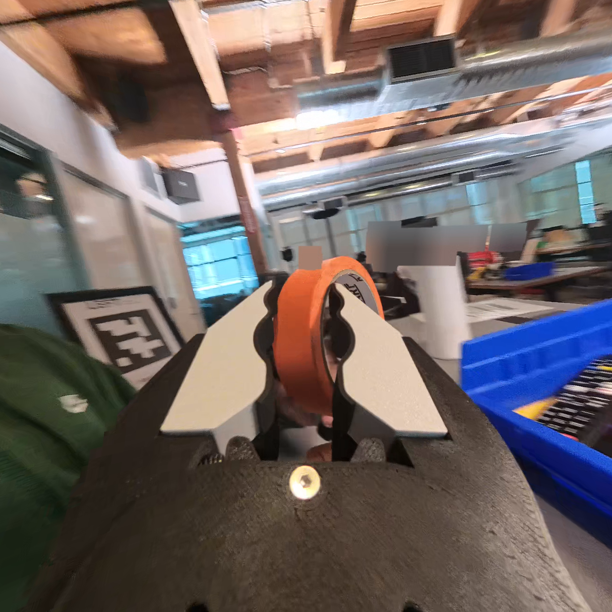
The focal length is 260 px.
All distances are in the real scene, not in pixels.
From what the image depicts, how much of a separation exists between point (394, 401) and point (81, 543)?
0.231 ft

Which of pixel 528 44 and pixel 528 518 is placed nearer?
pixel 528 518

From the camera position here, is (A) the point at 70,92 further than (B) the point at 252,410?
Yes

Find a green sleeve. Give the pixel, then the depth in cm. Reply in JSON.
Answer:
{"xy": [43, 414], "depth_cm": 23.4}

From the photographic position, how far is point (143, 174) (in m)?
3.40

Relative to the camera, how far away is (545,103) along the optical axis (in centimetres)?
468.2

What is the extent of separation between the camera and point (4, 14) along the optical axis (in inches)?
69.71

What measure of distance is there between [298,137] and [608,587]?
510.7cm

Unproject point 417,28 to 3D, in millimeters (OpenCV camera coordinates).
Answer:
(1204, -3005, 2783)

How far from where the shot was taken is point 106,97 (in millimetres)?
2766

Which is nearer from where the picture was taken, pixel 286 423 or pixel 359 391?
pixel 359 391

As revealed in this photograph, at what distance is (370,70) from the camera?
92.44 inches

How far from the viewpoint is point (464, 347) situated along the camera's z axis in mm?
265

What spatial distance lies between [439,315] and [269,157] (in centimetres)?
531.7

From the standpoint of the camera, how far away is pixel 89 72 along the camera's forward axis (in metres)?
2.52

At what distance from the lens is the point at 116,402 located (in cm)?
33.5

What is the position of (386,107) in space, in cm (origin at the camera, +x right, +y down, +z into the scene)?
(82.2, -202.2, 261.2)

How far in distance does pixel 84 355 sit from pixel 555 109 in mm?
7412
